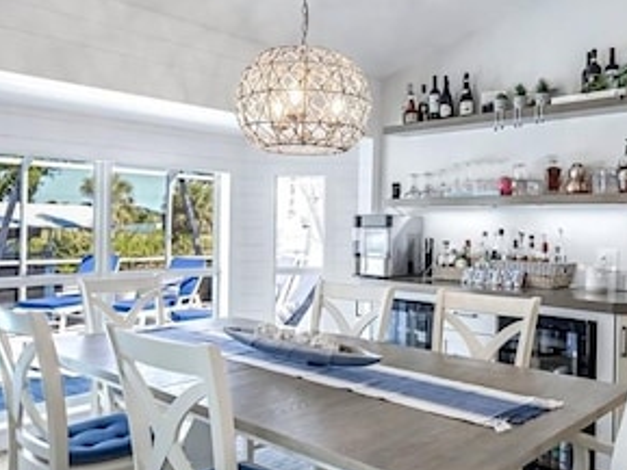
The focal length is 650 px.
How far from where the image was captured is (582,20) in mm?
3882

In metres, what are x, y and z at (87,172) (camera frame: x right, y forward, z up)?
(-1.47, 4.32, 0.41)

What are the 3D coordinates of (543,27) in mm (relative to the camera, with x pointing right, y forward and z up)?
(1472, 4061, 1329)

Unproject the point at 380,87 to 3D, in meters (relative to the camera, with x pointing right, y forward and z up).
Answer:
(0.52, 4.88, 1.12)

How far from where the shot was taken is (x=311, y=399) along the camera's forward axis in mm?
1942

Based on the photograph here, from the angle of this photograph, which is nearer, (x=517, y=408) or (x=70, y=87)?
(x=517, y=408)

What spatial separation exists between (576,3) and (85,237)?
3.45 m

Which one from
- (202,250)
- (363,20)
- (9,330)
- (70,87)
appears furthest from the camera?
(202,250)

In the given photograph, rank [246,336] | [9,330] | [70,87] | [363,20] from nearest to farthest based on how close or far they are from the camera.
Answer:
1. [9,330]
2. [246,336]
3. [70,87]
4. [363,20]

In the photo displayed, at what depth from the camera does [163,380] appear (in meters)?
2.13

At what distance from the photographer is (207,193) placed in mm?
5093

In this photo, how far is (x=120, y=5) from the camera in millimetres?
3421

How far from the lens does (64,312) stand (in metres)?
4.30

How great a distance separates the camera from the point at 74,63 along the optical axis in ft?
10.7

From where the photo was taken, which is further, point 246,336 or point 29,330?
point 246,336

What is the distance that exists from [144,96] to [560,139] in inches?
98.7

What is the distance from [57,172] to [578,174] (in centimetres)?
321

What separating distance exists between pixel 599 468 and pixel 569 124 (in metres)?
2.02

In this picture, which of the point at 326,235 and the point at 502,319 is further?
the point at 326,235

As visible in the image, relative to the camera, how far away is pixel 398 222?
4.50 m

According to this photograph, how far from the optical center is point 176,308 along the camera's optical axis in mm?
4892

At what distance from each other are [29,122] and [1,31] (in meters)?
1.04

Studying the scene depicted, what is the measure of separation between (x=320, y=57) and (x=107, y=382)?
1.37 metres
